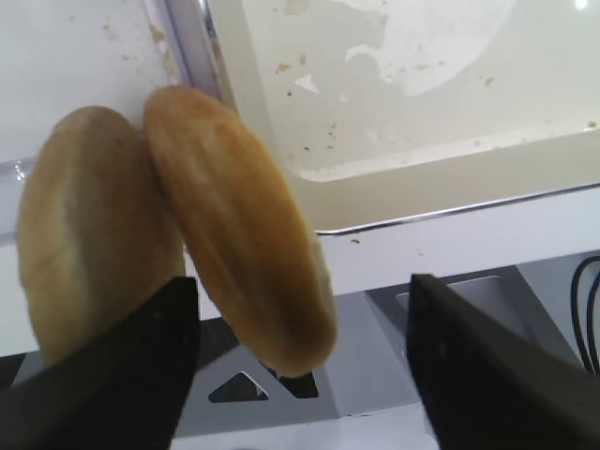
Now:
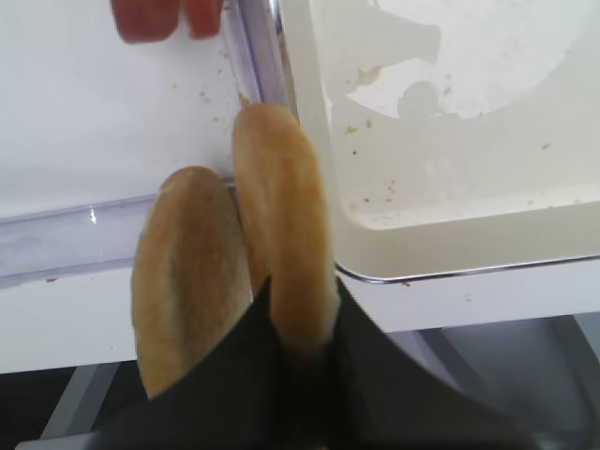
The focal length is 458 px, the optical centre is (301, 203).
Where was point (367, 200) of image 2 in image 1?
[306, 148]
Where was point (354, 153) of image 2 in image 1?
[289, 94]
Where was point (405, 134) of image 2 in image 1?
[344, 70]
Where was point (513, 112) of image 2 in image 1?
[456, 41]
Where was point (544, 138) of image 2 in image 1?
[488, 70]
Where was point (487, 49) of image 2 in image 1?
out of view
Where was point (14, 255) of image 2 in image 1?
out of view
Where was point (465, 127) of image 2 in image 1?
[407, 60]
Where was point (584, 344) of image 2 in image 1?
[532, 300]
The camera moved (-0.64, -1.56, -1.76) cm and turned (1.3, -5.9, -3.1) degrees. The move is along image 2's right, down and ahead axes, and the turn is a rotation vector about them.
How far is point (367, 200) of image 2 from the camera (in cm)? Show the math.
Same point in image 1: (306, 148)
Lens distortion: small
With the camera's turn undone = (306, 148) rotated by (-1.3, 5.9, 3.1) degrees = (356, 160)
Shift in y = 160 − 200 = -40 px
Pixels from centre = 160 − 203 = -43 px
Depth = (focal length × move down − pixels from centre × move ahead) / shift = (458 × (-1.56) − (-43) × (-1.76)) / (-40) = (-714.48 − 75.68) / (-40) = -790.16 / (-40) = 19.8 cm
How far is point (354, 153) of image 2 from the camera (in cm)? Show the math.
Same point in image 1: (289, 94)
Lens distortion: small
With the camera's turn undone = (289, 94) rotated by (-1.3, 5.9, 3.1) degrees = (342, 105)
Shift in y = 105 − 153 = -48 px
Pixels from centre = 105 − 203 = -98 px
Depth = (focal length × move down − pixels from centre × move ahead) / shift = (458 × (-1.56) − (-98) × (-1.76)) / (-48) = (-714.48 − 172.48) / (-48) = -886.96 / (-48) = 18.5 cm
